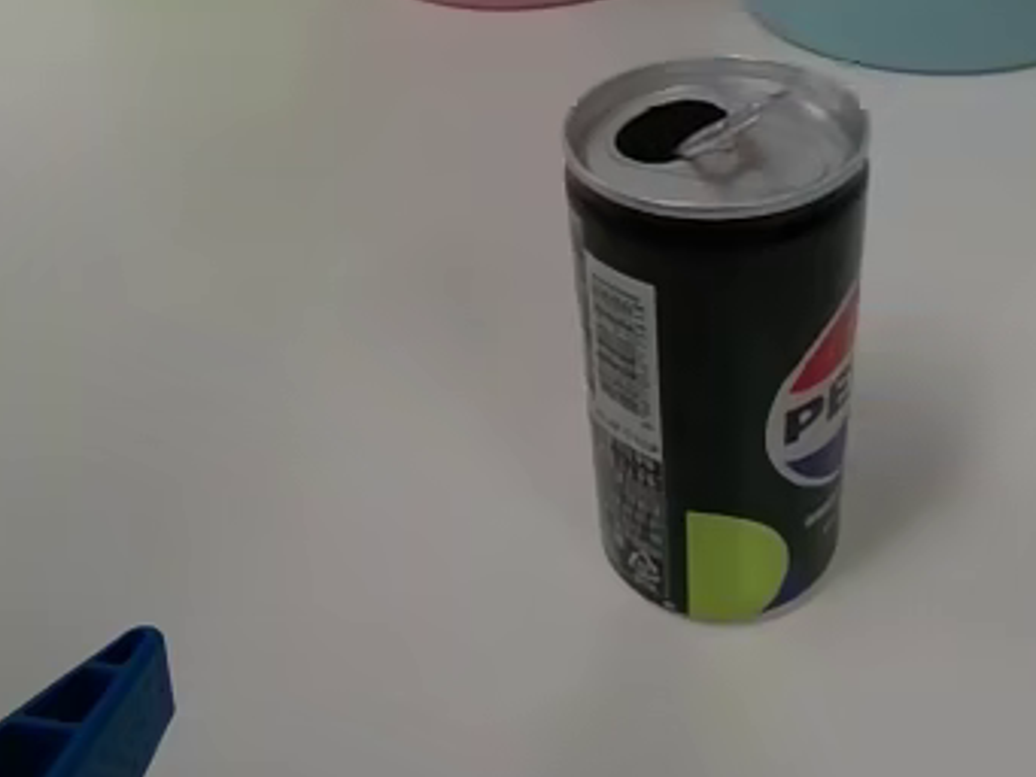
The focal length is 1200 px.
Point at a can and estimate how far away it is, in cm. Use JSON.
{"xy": [715, 247], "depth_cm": 18.7}
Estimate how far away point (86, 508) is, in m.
0.280
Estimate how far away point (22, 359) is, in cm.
32.6
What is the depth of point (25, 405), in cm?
31.1
